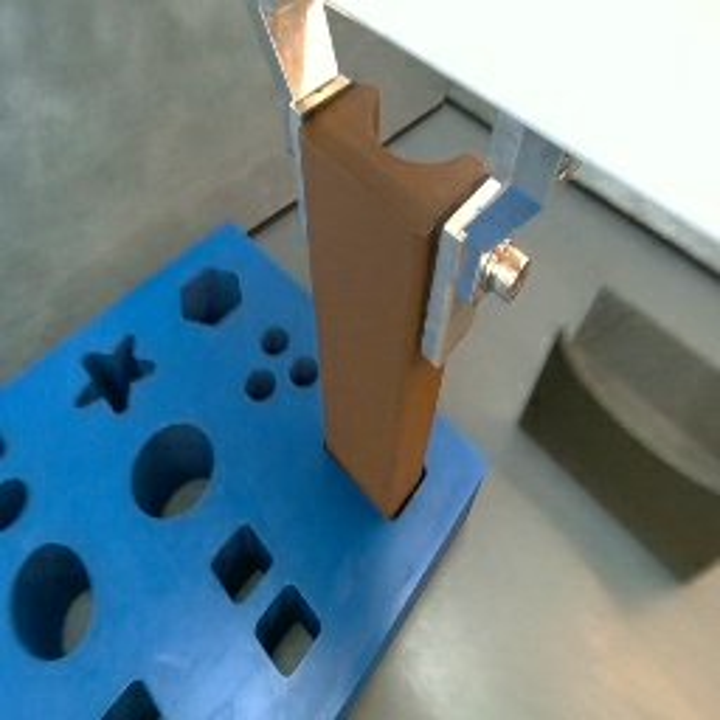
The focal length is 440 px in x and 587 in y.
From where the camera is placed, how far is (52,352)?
260mm

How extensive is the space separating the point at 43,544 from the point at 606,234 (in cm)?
46.1

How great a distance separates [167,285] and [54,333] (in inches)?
3.77

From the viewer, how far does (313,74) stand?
13.3cm

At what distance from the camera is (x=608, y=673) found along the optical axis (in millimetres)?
231

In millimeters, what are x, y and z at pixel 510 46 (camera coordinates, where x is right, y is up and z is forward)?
(26, 39, 71)

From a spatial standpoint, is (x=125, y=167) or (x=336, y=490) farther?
(x=125, y=167)

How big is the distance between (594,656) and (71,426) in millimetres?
298

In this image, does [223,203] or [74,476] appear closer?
[74,476]

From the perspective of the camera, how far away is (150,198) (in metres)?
0.34

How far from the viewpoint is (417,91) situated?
48.5 centimetres

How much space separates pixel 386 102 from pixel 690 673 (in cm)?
42.5

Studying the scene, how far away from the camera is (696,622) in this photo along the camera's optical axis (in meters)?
0.24

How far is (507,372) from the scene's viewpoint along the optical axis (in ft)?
1.07

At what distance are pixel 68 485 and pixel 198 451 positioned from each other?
0.211 ft

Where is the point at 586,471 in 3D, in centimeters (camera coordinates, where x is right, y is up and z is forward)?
(14.7, -5.1, 27.4)

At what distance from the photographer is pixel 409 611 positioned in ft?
0.76

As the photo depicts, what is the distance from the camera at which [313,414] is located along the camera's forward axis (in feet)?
0.80

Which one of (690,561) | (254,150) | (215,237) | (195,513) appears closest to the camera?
(195,513)

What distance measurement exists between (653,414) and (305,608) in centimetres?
26.2

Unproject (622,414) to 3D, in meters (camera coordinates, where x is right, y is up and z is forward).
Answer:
(0.151, -0.022, 0.242)

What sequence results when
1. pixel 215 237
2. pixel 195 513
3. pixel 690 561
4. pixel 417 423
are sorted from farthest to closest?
pixel 215 237
pixel 690 561
pixel 195 513
pixel 417 423
